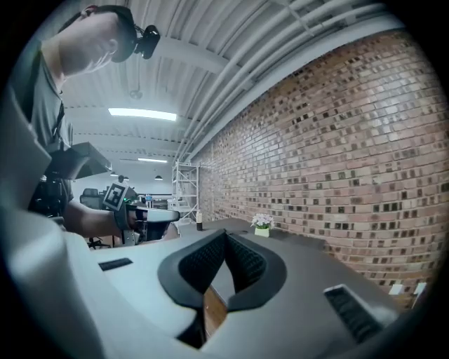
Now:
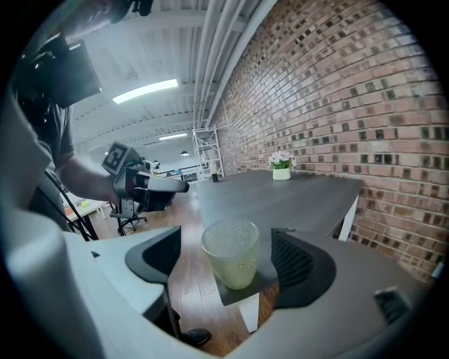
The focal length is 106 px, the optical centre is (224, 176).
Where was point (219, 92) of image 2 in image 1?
[210, 135]
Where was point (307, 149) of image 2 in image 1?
[283, 212]
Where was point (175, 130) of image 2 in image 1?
[155, 154]
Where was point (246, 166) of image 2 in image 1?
[225, 211]
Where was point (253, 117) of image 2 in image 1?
[239, 172]
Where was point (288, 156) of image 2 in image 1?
[269, 219]
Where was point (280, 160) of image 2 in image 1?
[263, 223]
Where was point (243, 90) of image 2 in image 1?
[234, 145]
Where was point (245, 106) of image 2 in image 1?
[233, 159]
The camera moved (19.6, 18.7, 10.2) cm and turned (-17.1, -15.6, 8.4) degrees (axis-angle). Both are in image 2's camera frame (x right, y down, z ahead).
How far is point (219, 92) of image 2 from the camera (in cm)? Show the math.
Same point in image 1: (210, 135)
Lens distortion: too large to triangulate
Depth: about 197.1 cm
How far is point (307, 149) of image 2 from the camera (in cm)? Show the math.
Same point in image 1: (283, 212)
Lens distortion: too large to triangulate
Depth: about 65.8 cm
